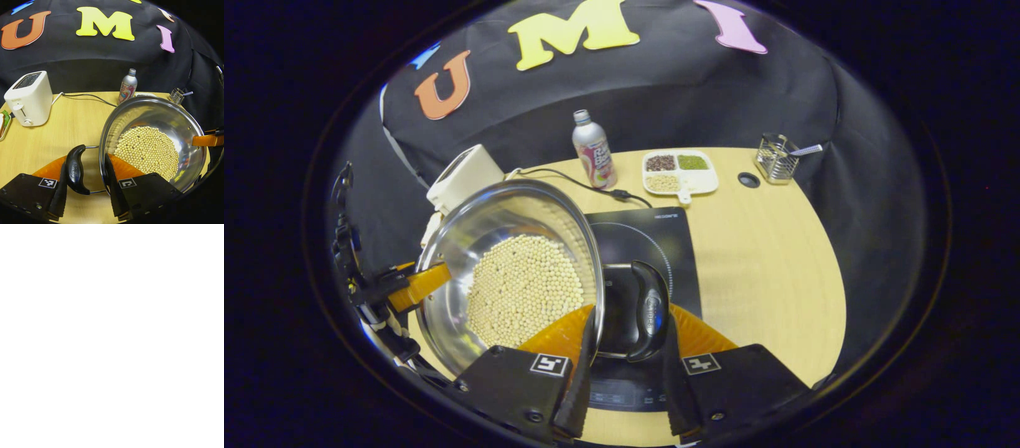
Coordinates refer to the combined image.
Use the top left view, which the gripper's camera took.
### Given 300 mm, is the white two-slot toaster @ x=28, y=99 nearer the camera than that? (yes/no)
Yes

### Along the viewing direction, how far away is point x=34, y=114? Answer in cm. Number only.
23.7

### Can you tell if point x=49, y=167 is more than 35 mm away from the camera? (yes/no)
Yes

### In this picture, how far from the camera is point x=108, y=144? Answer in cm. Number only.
15.9

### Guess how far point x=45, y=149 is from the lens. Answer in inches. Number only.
8.9

